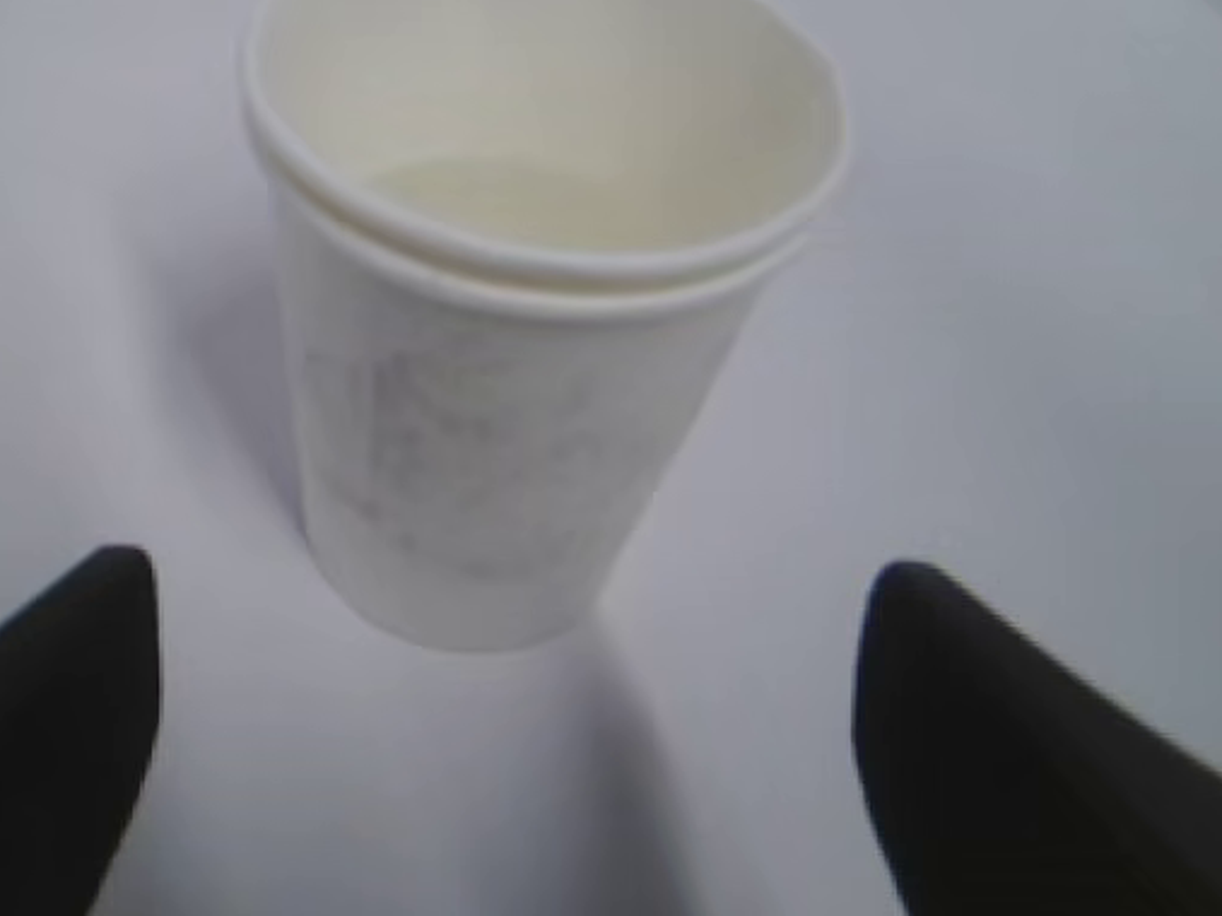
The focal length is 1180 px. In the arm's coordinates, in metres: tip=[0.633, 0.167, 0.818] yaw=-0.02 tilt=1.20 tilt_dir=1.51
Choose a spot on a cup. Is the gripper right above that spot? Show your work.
Cup: pixel (536, 276)
Spot straight below the gripper: (471, 814)
Gap right in the picture ≈ -0.002 m
Gap up in the picture ≈ 0.019 m
Picture right, in the arm's axes = (cos(yaw), sin(yaw)) = (cos(-0.02), sin(-0.02)) = (1.000, -0.020)
Picture up, in the arm's axes = (-sin(yaw), cos(yaw)) = (0.020, 1.000)
Move = gap right × picture right + gap up × picture up = -0.002 × (1.000, -0.020) + 0.019 × (0.020, 1.000) = (-0.002, 0.019) m
Target = tip + move = (0.633, 0.167) + (-0.002, 0.019) = (0.631, 0.186) m
Length of the move = √((-0.002)² + 0.019²) = 0.019 m
Lined up (within 0.02 m)? 0.019 < 0.02, so yes
